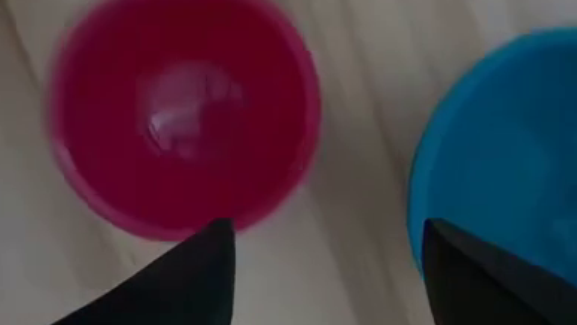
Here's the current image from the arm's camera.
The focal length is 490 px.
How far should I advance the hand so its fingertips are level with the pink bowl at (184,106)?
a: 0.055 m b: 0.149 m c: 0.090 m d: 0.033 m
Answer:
b
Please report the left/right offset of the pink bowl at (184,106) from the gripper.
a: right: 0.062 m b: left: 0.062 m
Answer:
b
